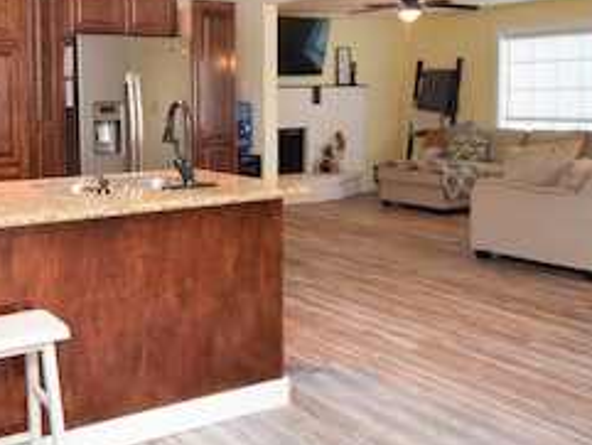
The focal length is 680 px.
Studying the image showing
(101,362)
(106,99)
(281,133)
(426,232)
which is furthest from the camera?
(281,133)

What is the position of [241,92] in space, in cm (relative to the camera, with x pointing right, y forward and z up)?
(-50, 602, 116)

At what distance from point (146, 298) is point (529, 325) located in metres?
2.61

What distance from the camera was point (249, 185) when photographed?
9.90 ft

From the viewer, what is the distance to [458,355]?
13.0 ft

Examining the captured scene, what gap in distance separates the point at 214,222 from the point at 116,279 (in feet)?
1.63

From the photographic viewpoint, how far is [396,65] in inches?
399

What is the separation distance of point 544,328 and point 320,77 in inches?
215

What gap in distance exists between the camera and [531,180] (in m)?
5.86

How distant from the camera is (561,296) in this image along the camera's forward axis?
17.1 feet

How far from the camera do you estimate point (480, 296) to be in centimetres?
510

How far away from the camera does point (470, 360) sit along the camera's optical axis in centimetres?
392

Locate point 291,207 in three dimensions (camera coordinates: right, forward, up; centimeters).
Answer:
(-13, 833, 20)

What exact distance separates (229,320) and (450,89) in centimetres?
736

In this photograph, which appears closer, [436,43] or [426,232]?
[426,232]

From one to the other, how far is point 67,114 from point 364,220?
404cm

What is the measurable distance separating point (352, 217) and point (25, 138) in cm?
432

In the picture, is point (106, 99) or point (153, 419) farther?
point (106, 99)

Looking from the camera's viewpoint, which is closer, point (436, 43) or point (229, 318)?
point (229, 318)

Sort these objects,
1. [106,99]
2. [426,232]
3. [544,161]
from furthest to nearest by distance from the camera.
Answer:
[426,232] > [544,161] > [106,99]

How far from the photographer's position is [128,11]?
15.9ft

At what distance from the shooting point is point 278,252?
3141mm

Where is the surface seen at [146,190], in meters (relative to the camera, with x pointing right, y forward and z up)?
(-0.63, 2.80, 0.13)
